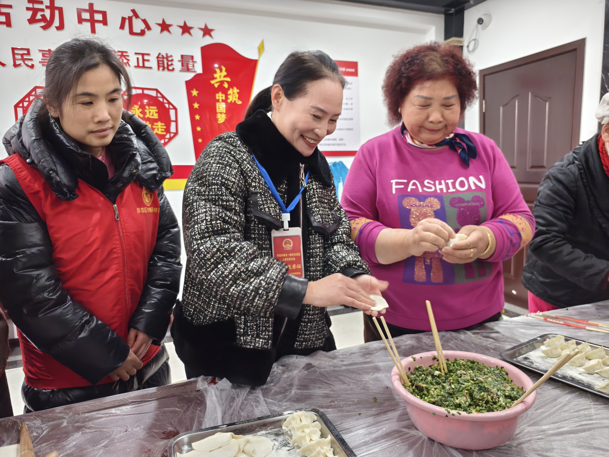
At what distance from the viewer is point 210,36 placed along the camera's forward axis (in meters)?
3.27

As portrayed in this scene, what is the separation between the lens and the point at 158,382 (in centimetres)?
153

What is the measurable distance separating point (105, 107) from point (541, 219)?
1896 millimetres

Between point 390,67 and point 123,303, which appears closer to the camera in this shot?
point 123,303

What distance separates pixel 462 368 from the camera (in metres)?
1.03

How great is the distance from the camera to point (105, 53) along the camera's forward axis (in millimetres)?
1278

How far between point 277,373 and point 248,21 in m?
3.03

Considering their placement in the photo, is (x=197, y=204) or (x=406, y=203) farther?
(x=406, y=203)

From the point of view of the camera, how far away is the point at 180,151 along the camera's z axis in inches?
131

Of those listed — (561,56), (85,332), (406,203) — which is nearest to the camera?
(85,332)

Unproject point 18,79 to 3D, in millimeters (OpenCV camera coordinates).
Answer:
(-1966, -1026, 2830)

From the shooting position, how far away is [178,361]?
125 inches

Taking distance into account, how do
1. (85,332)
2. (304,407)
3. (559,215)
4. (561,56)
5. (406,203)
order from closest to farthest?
(304,407), (85,332), (406,203), (559,215), (561,56)

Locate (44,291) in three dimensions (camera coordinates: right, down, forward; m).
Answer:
(-0.74, 0.18, 1.18)

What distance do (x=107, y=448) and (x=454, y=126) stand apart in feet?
4.88

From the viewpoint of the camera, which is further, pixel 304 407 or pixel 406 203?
pixel 406 203

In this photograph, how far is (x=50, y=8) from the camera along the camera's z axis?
2.83m

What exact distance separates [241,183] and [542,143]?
351 cm

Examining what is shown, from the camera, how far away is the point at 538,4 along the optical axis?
11.5 ft

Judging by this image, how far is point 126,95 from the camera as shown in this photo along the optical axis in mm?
1444

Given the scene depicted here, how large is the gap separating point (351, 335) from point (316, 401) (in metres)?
2.56

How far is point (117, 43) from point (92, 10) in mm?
257

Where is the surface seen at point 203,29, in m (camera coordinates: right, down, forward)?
(-0.80, -1.56, 3.23)
